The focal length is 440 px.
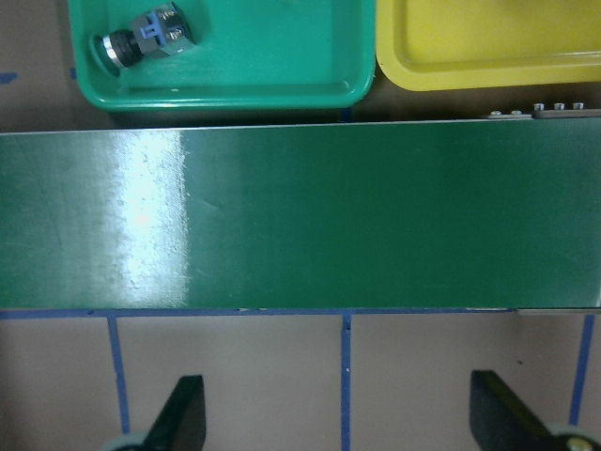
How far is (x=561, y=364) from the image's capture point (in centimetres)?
43.7

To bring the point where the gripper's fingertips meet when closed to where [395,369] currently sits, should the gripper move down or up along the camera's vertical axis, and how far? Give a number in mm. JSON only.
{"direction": "down", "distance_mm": 90}

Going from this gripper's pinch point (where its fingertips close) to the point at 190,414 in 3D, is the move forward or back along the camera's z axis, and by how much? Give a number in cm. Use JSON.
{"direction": "back", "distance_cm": 3.2}

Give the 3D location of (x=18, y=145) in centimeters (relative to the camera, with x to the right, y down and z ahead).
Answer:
(-22.6, -6.4, 34.6)

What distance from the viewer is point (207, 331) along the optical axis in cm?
45.0

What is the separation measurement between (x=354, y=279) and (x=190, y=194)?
0.487ft

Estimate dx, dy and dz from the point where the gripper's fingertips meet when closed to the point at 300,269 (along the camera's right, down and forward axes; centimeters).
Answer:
(-1.4, -2.2, 19.6)

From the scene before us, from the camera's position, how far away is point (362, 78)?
0.350 meters

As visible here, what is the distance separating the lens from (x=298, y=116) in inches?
15.29

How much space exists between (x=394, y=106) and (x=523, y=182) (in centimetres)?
12.5

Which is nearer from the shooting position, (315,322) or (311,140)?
(311,140)

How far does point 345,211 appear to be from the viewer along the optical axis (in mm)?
342

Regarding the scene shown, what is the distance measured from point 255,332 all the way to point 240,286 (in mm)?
102

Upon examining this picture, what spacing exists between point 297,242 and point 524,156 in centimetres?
18.3

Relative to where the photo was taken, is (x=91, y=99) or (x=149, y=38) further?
(x=91, y=99)

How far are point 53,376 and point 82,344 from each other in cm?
5.6

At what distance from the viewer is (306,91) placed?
0.366m

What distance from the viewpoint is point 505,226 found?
1.110 feet

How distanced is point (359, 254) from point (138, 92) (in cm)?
23.7

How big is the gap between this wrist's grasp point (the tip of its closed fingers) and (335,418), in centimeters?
34.1

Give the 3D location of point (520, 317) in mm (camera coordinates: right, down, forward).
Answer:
(213, 89, 426)

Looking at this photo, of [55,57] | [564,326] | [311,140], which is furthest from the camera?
[564,326]

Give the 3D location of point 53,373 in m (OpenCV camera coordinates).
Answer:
(-0.271, 0.161, 0.474)

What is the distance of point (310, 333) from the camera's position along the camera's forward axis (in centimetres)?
44.3

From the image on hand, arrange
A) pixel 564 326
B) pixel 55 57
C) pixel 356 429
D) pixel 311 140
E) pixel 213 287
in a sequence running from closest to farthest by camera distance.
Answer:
pixel 311 140 < pixel 213 287 < pixel 55 57 < pixel 564 326 < pixel 356 429

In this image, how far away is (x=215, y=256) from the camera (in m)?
0.358

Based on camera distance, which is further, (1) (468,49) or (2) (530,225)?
(1) (468,49)
